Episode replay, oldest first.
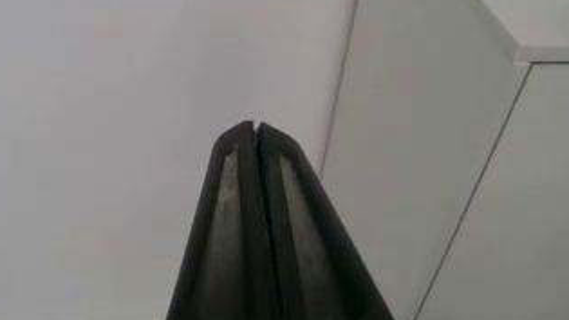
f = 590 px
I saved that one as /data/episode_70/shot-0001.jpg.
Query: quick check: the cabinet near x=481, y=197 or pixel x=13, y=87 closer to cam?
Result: cabinet near x=481, y=197
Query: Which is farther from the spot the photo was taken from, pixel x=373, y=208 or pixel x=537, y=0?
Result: pixel x=373, y=208
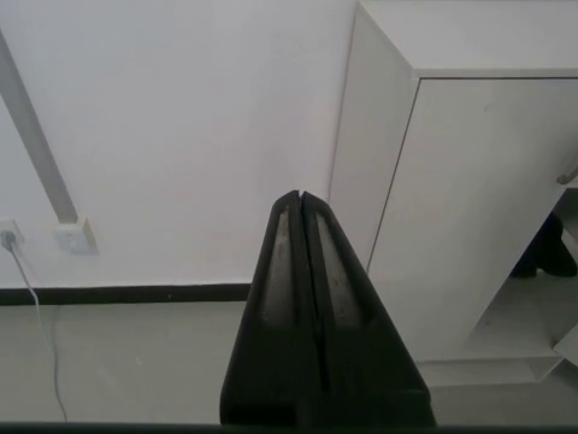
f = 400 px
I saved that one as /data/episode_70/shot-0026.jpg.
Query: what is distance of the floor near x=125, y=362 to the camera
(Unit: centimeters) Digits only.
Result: 108.1
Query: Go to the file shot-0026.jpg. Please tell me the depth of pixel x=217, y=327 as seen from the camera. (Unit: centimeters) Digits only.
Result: 117.4
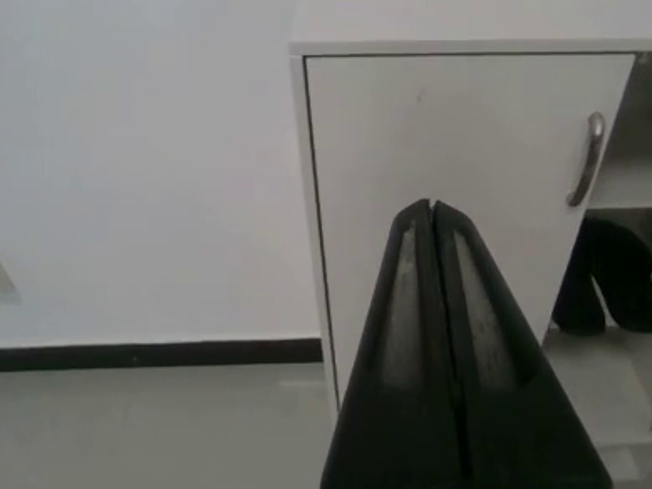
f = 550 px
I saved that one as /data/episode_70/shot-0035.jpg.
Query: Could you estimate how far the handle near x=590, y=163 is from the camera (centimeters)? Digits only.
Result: 49.3
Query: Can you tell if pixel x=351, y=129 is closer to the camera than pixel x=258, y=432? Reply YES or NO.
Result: YES
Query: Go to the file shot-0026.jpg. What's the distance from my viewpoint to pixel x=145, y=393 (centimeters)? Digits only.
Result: 103.2
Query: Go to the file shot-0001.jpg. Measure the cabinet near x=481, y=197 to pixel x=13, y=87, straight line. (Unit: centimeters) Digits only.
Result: 53.8
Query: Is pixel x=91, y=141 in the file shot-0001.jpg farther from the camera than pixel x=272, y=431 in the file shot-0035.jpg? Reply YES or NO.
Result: NO
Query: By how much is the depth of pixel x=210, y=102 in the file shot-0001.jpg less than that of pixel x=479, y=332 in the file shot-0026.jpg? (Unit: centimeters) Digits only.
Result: 32.4
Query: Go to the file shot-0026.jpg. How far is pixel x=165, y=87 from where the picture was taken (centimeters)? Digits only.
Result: 77.4
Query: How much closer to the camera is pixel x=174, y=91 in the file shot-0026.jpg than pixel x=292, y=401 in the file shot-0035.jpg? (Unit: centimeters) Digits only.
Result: 41.0
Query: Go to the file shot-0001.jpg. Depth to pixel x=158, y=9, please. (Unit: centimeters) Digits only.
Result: 64.9
